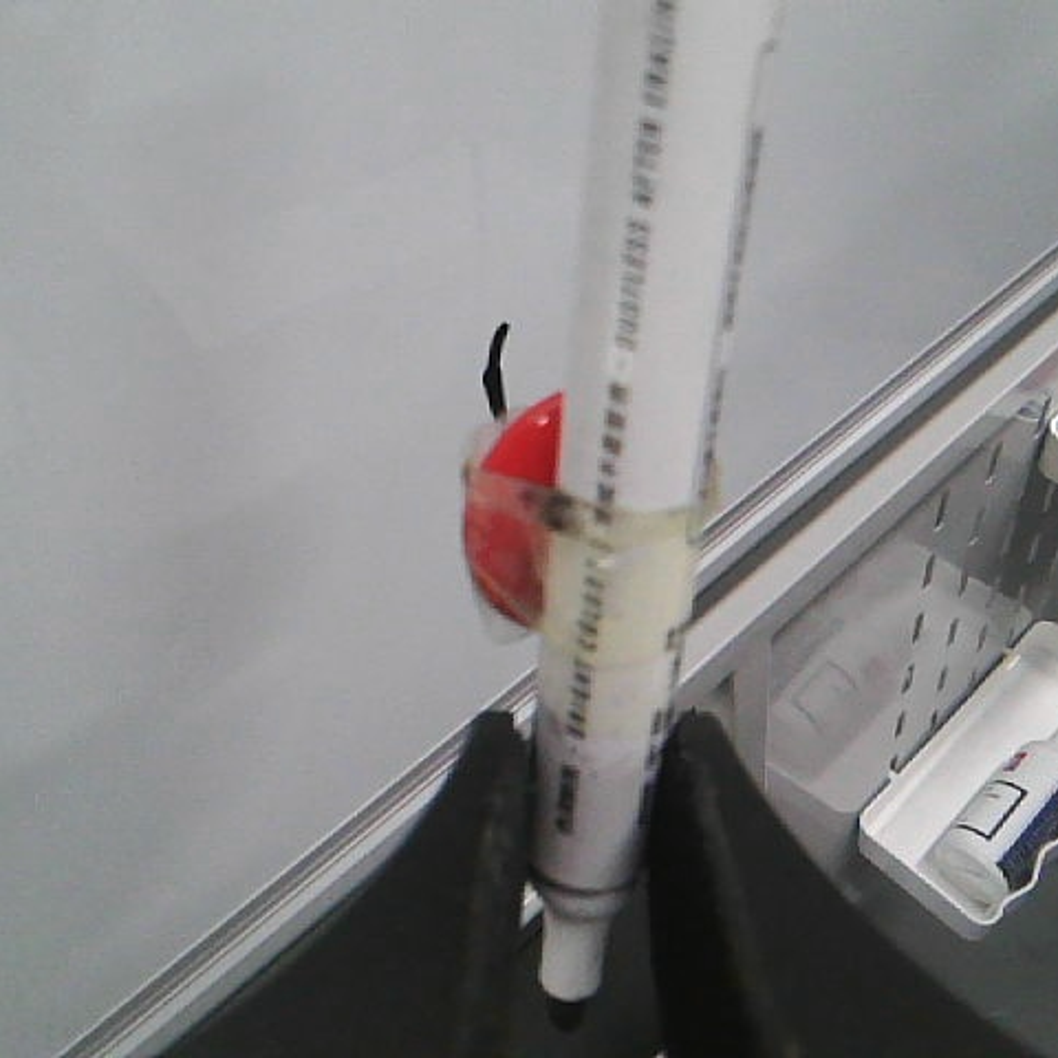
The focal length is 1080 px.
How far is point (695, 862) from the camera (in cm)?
8.6
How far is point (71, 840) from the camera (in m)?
0.200
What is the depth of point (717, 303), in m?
0.084
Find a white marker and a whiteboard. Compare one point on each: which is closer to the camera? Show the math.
White marker: at (677, 65), depth ≈ 7.6 cm
Whiteboard: at (217, 241), depth ≈ 16.5 cm
Depths: 7.6 < 16.5
Answer: white marker
